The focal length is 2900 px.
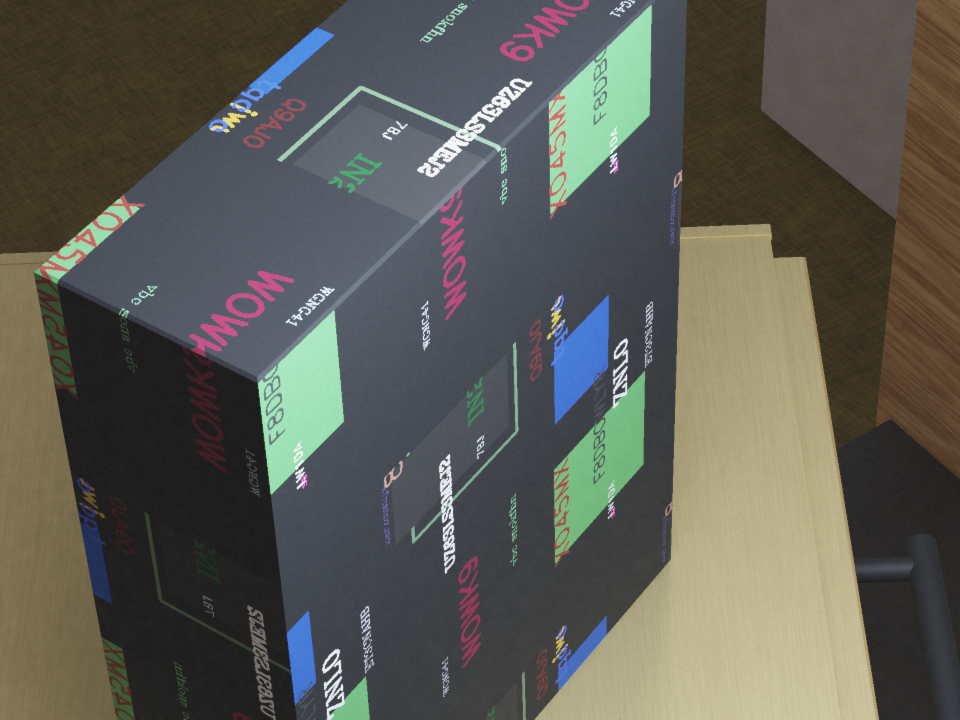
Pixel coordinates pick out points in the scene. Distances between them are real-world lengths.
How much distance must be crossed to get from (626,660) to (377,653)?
14.0 centimetres

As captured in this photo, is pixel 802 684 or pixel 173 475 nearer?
pixel 173 475

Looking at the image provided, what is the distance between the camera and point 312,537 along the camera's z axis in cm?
66.2

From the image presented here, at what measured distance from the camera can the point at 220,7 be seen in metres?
3.202

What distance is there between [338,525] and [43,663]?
0.665ft

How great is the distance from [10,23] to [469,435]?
8.412 ft

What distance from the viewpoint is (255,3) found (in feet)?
10.518

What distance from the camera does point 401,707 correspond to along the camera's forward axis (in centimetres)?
74.1

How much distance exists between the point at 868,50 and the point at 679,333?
194.5 centimetres

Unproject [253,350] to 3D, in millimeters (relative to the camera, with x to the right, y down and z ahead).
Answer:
(-48, -2, 618)

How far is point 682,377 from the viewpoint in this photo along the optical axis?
919 millimetres

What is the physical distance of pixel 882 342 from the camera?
2.801 m

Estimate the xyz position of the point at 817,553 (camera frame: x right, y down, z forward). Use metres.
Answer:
(0.102, 0.058, 0.874)

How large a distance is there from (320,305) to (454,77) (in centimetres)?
8.2

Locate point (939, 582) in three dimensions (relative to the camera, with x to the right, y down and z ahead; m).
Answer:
(0.146, 0.071, 0.922)

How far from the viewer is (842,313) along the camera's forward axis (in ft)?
9.289

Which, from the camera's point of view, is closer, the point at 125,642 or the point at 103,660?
the point at 125,642

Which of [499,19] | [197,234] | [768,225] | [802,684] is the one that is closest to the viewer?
[197,234]

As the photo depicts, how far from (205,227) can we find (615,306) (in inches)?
5.73

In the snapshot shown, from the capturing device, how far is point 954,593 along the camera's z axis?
154.9 cm

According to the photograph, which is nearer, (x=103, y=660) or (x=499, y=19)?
(x=499, y=19)

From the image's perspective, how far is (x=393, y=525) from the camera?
2.280ft

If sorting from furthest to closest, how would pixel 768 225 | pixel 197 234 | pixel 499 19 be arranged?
pixel 768 225, pixel 499 19, pixel 197 234
